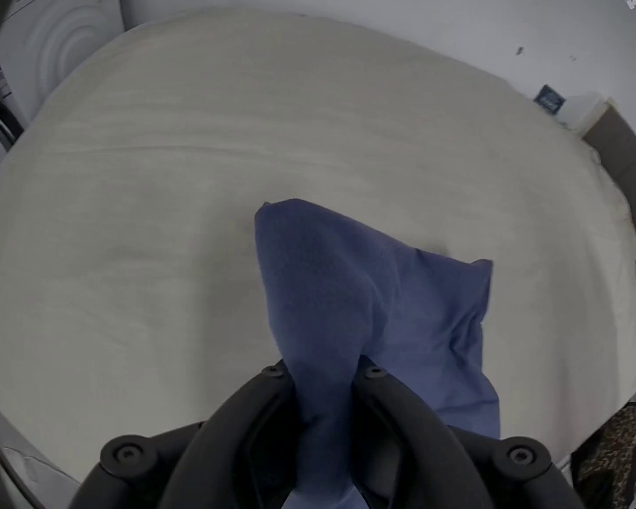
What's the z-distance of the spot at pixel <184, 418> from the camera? Close to 152 mm.
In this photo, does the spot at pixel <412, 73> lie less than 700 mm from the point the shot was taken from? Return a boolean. true
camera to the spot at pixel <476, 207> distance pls It's about 282 mm away.
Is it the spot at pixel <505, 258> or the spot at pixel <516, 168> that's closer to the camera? Going with the spot at pixel <505, 258>.
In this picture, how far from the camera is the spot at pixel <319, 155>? Depth: 270 mm.
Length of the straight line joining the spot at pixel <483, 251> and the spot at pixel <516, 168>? About 254 mm, straight-line.
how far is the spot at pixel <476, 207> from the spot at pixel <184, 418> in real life Approximately 389 mm.
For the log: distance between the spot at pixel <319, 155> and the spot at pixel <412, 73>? I get 394 mm.
